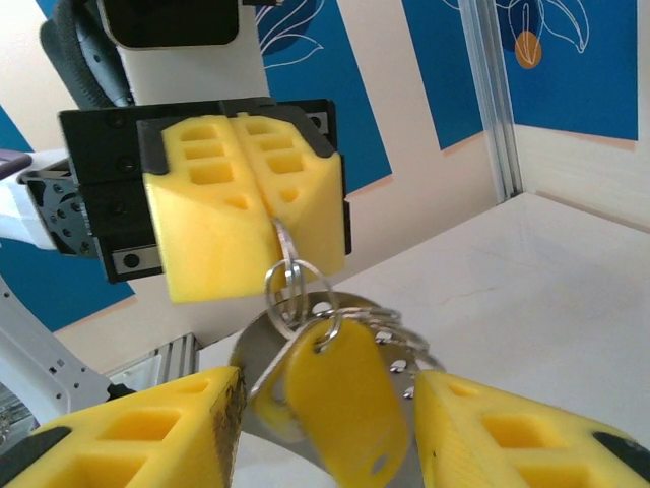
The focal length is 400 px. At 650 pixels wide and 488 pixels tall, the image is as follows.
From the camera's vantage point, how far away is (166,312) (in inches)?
29.87

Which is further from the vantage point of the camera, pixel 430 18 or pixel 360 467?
pixel 430 18

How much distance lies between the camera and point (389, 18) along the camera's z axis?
0.672m

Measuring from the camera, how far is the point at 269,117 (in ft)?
0.415

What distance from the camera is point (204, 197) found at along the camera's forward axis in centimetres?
8.8

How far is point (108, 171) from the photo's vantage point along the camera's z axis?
0.441ft

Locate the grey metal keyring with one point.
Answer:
[247, 351]

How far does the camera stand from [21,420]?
0.736 m

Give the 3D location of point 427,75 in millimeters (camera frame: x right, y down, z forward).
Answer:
(190, -306, 724)

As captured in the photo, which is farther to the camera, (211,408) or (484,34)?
(484,34)

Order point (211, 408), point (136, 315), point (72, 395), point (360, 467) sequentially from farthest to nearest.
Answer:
point (136, 315)
point (72, 395)
point (360, 467)
point (211, 408)

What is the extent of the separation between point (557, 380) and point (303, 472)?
29.6cm

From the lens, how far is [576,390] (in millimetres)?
411

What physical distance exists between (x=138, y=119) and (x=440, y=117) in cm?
71.7

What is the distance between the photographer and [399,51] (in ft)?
2.284

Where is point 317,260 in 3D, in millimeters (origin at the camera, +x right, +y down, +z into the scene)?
(-1, 4, 95)

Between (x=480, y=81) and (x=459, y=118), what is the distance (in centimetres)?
7.3

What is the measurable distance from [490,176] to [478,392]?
33.08 inches
